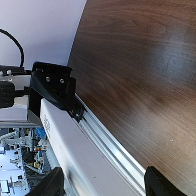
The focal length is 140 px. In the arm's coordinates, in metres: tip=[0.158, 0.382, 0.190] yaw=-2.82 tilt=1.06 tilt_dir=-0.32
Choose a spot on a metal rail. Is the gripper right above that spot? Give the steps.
Metal rail: at (108, 142)
Spot straight below the gripper: (104, 175)
Error right in the image ~ -0.219 m (as if seen from straight overhead; perspective puts the point's pixel right of the landing spot)
Error up in the image ~ -0.023 m (as if seen from straight overhead; perspective puts the point's pixel above the landing spot)
Image right, in the arm's axes = (cos(yaw), sin(yaw)) = (cos(-2.82), sin(-2.82)) = (-0.949, -0.316)
Image up, in the arm's axes = (-sin(yaw), cos(yaw)) = (0.316, -0.949)
Move = error right * image right + error up * image up = -0.219 * (-0.949, -0.316) + (-0.023) * (0.316, -0.949) = (0.201, 0.091) m
New position = tip + move = (0.158, 0.382) + (0.201, 0.091) = (0.359, 0.473) m
Length of the move = sqrt(0.201**2 + 0.091**2) = 0.221 m
Lined up (within 0.02 m)? 0.221 >= 0.02, so no
